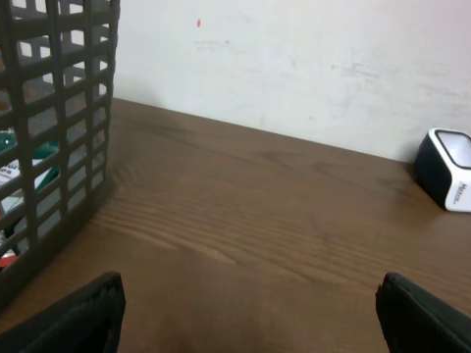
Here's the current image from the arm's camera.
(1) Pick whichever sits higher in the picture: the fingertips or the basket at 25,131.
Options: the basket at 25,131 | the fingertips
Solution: the basket at 25,131
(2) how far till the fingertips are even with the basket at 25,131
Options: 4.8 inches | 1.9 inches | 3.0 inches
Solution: 4.8 inches
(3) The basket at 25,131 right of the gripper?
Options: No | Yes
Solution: No
